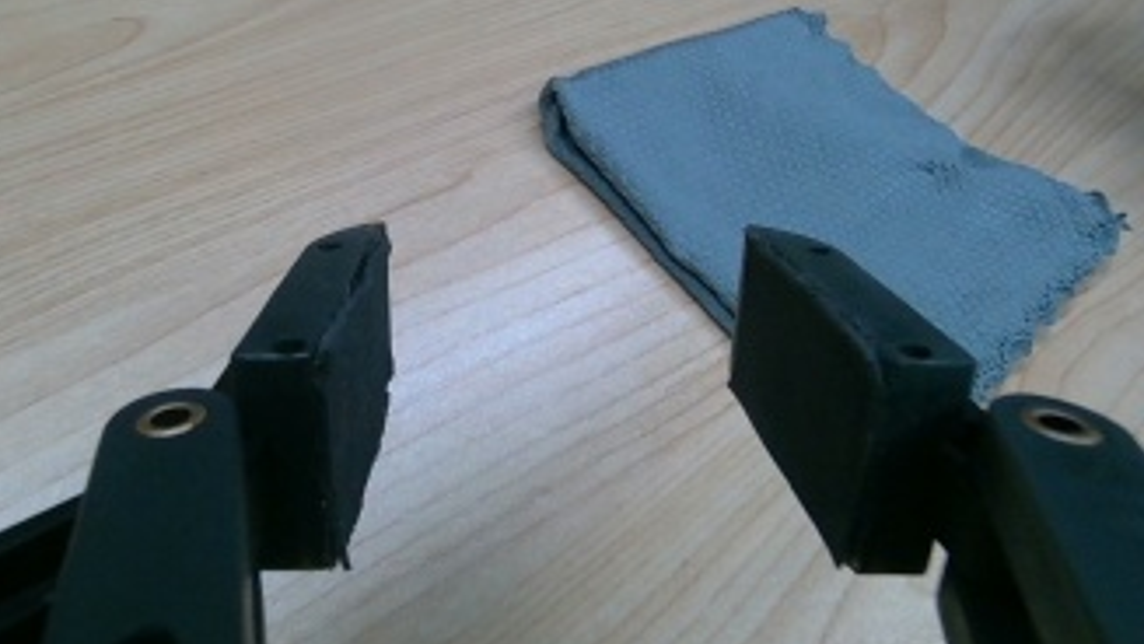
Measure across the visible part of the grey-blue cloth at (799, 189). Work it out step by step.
Actual size ≈ 13.1 cm
Edges: (606, 65), (1033, 338)
Size in the image = sqrt((1033 - 606)^2 + (338 - 65)^2) = 507 px
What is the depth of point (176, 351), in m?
0.150
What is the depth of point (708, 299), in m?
0.178
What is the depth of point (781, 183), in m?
0.211
